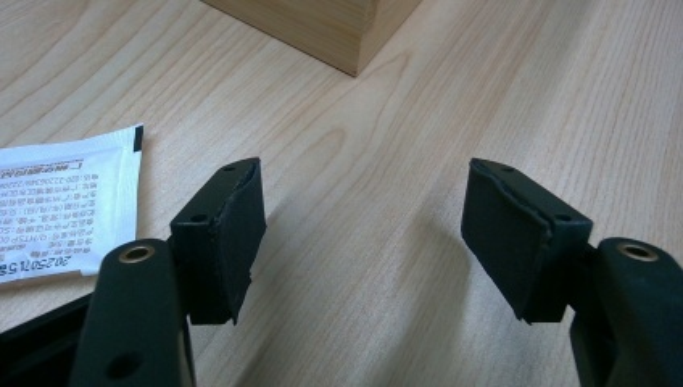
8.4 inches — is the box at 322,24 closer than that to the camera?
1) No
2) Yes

2) Yes

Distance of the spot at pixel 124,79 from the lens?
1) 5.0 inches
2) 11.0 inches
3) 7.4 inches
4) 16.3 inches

1) 5.0 inches

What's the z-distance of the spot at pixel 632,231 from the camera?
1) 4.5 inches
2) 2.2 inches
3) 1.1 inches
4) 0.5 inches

1) 4.5 inches

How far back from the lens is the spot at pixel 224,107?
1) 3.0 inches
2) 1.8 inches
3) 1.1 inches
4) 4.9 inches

4) 4.9 inches

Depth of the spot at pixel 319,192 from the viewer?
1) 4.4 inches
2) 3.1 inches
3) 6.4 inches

1) 4.4 inches

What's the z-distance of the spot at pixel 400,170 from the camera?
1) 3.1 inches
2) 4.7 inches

2) 4.7 inches

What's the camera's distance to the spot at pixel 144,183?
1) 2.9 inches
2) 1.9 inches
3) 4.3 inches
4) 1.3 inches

3) 4.3 inches

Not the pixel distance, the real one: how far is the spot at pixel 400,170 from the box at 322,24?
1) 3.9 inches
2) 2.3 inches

2) 2.3 inches

